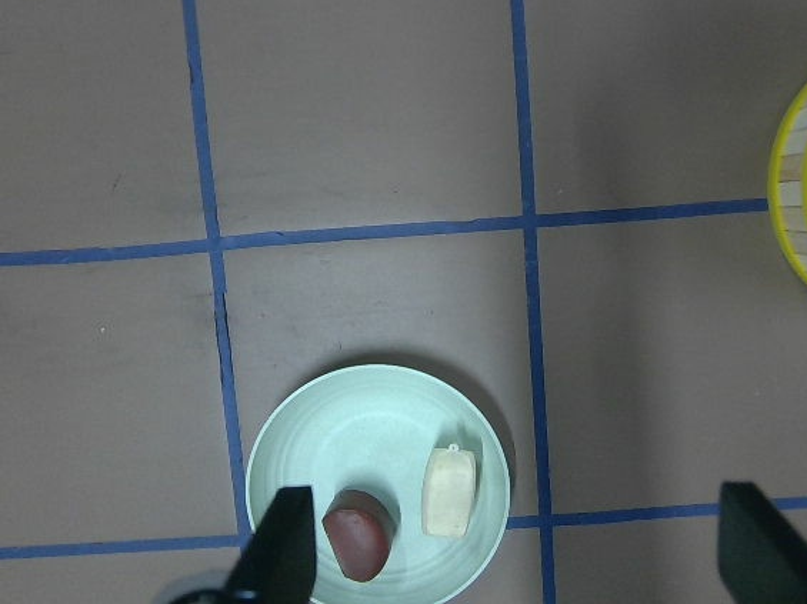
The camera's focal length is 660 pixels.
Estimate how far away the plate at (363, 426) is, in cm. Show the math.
Physical size ≈ 19.8 cm
Edge pixels: (246, 484), (509, 484)
Size in the image = 509 - 246 = 263 px
Depth = focal length · physical size / size in the image = 660 · 19.8 / 263 = 49.7 cm
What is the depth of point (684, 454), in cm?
52.1
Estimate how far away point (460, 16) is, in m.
0.489
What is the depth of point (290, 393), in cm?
51.8
